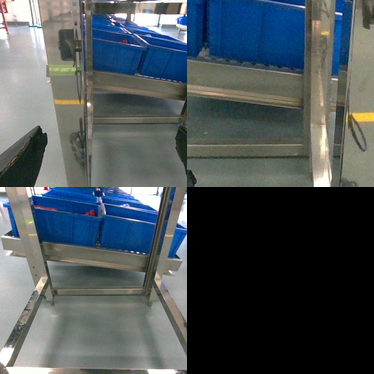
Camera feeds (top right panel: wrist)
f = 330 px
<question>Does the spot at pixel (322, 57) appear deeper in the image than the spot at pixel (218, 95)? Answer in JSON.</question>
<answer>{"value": false}</answer>
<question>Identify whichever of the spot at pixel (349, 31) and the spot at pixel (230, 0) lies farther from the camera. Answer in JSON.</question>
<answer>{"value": "spot at pixel (230, 0)"}</answer>
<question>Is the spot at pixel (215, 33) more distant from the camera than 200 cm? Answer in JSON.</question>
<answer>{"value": false}</answer>
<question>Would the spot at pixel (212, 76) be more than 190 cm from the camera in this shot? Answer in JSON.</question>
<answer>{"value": false}</answer>
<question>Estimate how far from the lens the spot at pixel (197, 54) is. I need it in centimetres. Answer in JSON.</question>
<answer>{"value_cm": 90.8}</answer>
